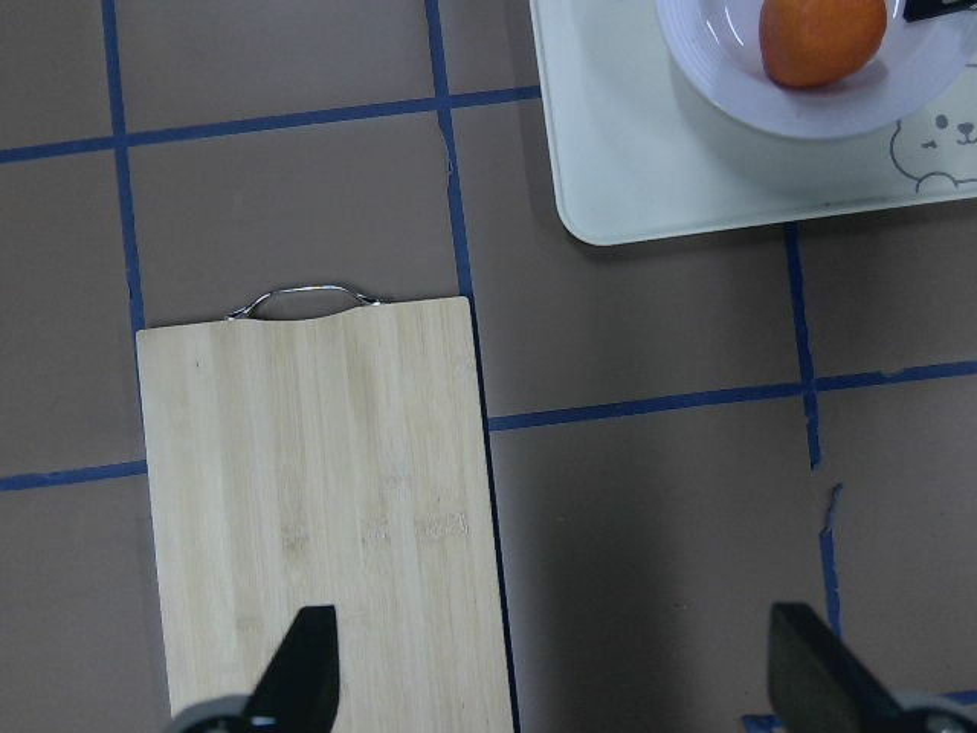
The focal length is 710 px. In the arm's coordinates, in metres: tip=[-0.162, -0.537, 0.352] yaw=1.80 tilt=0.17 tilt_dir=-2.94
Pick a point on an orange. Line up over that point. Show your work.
Orange: pixel (815, 41)
Spot straight below the gripper: (512, 477)
Error right in the picture ≈ 0.199 m
Error up in the picture ≈ 0.279 m
Picture right, in the arm's axes = (cos(yaw), sin(yaw)) = (cos(1.80), sin(1.80)) = (-0.227, 0.974)
Picture up, in the arm's axes = (-sin(yaw), cos(yaw)) = (-0.974, -0.227)
Move = error right × picture right + error up × picture up = 0.199 × (-0.227, 0.974) + 0.279 × (-0.974, -0.227) = (-0.317, 0.130) m
Goal = tip + move = (-0.162, -0.537) + (-0.317, 0.130) = (-0.479, -0.407) m
Distance to move = √((-0.317)² + 0.130²) = 0.343 m
Already lined up (within 0.02 m)? 0.343 ≥ 0.02, so no
